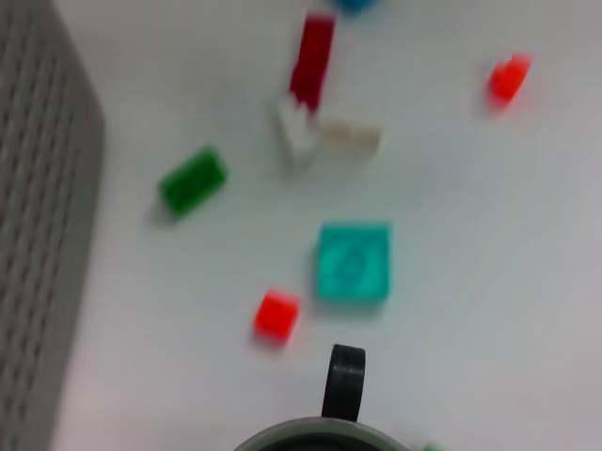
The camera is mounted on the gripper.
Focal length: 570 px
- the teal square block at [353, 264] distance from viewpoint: 26 centimetres
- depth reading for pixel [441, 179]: 27 centimetres
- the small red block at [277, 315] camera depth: 26 centimetres
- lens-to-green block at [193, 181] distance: 29 centimetres
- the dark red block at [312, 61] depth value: 31 centimetres
